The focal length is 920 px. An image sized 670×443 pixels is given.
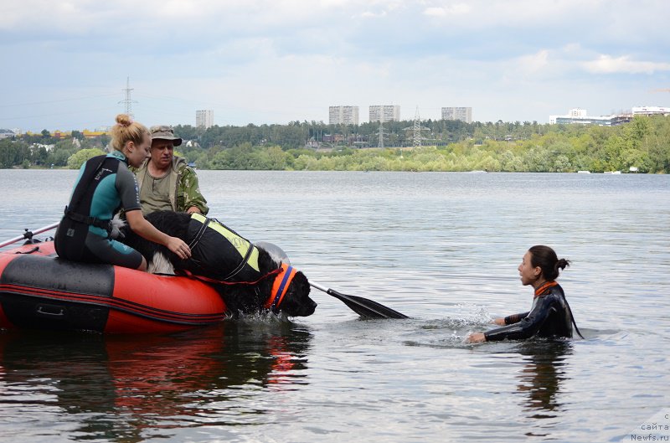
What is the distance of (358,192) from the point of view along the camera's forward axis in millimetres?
63781

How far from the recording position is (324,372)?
25.1ft

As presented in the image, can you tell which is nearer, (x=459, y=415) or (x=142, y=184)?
(x=459, y=415)

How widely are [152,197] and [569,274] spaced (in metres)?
7.61

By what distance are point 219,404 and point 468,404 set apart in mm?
1762

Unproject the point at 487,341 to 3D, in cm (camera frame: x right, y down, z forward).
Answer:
(145, 115, 880)

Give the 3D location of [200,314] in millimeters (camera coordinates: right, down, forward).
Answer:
(-1375, 951, 9414)

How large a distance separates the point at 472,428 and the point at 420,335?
344 cm

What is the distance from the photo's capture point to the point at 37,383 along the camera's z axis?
280 inches

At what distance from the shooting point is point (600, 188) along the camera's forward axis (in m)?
74.3

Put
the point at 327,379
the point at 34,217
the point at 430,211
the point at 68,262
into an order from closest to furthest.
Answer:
the point at 327,379 → the point at 68,262 → the point at 34,217 → the point at 430,211

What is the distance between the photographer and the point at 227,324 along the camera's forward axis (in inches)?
384

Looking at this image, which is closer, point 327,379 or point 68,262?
point 327,379

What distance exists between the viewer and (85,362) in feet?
26.0

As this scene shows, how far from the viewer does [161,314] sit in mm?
9047

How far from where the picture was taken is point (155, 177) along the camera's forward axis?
392 inches

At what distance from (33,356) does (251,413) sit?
2.83m

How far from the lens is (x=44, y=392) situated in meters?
6.79

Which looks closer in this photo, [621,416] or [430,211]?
[621,416]

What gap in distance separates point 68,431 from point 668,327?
6.51 meters

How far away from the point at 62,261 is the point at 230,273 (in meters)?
1.67

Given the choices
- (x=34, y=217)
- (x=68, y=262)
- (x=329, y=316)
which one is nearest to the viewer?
(x=68, y=262)

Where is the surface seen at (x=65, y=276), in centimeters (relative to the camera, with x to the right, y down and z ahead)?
(-250, 51, 855)
